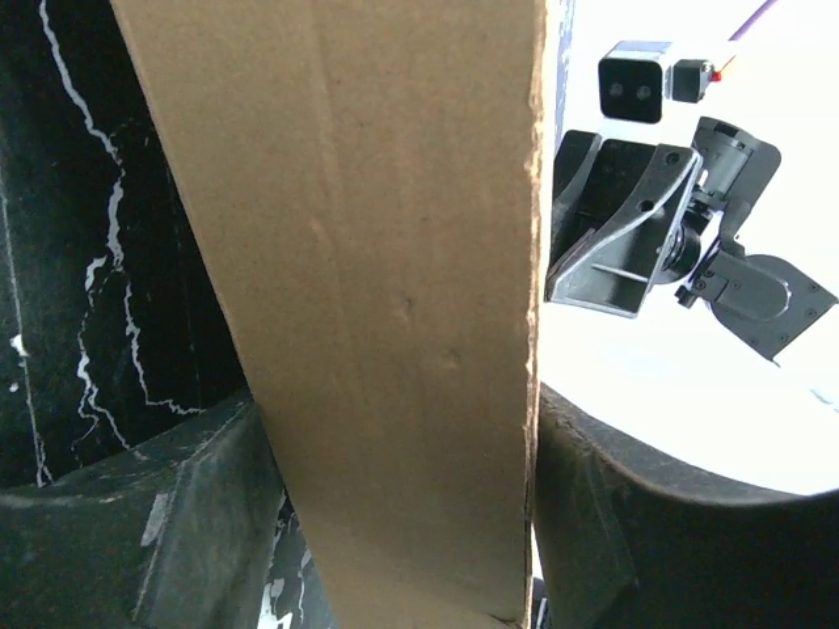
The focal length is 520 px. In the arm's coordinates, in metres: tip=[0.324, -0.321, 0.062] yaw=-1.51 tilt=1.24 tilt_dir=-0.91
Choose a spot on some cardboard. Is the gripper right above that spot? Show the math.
Cardboard: pixel (357, 144)
Going straight down, the gripper lands at: (274, 359)
Offset right in the image ≈ -0.059 m (measured parallel to the ground, though from here the point appears right of the landing spot)
Offset up in the image ≈ 0.065 m
Image right, in the arm's axes = (cos(yaw), sin(yaw)) = (cos(-1.51), sin(-1.51)) = (0.061, -0.998)
Image up, in the arm's axes = (-sin(yaw), cos(yaw)) = (0.998, 0.061)
Move = offset right · image right + offset up · image up = -0.059 · (0.061, -0.998) + 0.065 · (0.998, 0.061) = (0.061, 0.063) m
New position = tip + move = (0.324, -0.321) + (0.061, 0.063) = (0.385, -0.258) m
Distance to move = √(0.061² + 0.063²) = 0.088 m
Lined up (within 0.02 m)? 0.088 ≥ 0.02, so no
